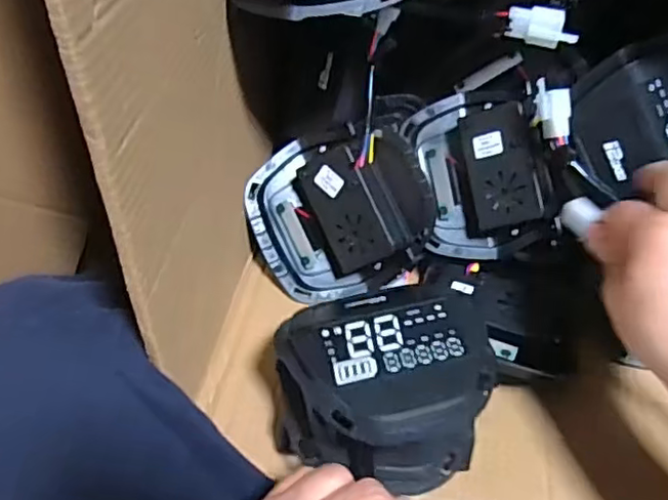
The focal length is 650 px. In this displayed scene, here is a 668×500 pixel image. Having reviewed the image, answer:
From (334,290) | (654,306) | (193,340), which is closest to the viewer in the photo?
(654,306)

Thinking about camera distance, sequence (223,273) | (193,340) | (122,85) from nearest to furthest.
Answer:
(122,85) → (193,340) → (223,273)

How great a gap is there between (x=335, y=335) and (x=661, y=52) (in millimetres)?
278

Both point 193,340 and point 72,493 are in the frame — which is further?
point 193,340

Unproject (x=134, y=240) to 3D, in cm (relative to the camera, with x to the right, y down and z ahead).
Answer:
(-9.4, -0.5, 30.7)

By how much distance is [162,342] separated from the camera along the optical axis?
1.159 feet

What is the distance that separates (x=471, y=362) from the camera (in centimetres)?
37.1

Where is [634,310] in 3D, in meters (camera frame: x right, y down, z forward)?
(0.155, 0.031, 0.335)

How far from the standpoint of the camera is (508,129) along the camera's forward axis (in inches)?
18.52

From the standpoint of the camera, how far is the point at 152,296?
33.5 cm

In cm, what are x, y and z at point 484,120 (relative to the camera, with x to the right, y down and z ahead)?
(11.2, -9.6, 48.4)

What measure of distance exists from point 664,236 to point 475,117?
19.1 centimetres

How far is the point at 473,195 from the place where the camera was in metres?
0.484

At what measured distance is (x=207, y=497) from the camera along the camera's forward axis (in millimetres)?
355

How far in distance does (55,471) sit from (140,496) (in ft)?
0.145

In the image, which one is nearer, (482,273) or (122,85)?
(122,85)

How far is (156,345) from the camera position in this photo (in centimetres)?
34.7

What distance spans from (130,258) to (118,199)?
34 millimetres

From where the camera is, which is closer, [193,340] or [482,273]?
[193,340]

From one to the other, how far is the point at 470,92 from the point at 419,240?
0.402 ft

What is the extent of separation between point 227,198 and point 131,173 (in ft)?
0.541

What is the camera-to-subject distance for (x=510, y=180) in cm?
47.2

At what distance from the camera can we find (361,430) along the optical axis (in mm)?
348
